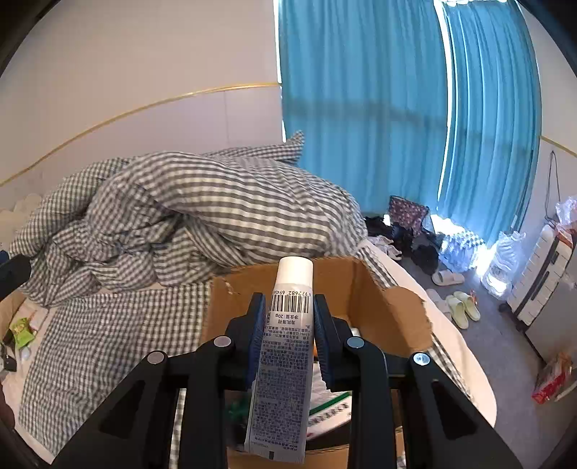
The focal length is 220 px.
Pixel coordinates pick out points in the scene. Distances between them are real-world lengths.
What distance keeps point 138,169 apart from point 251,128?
3.138 feet

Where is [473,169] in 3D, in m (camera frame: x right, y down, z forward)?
(1.647, -0.654, 1.403)

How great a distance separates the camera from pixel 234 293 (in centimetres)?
37.9

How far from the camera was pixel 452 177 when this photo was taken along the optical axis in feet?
5.408

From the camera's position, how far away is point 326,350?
7.7 centimetres

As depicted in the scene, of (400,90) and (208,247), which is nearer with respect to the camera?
(208,247)

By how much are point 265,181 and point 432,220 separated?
205.4 cm

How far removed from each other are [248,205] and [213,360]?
0.326 meters

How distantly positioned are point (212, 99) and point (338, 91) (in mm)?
811

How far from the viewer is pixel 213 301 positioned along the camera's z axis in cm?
31.2

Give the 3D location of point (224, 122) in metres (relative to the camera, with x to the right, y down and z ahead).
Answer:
(-0.376, -0.702, 1.138)

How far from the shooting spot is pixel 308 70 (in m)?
1.101

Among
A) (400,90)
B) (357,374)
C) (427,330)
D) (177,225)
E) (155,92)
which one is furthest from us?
(400,90)

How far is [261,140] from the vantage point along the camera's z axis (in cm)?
124.4

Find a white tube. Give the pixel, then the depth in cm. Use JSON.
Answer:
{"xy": [285, 364], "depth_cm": 9.3}

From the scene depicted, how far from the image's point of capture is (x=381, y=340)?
0.280 m

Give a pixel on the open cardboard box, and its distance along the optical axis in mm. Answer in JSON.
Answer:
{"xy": [390, 307], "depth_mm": 264}

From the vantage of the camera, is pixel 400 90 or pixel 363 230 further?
pixel 400 90

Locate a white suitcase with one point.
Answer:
(541,285)

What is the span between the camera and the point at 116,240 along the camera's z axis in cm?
46.8
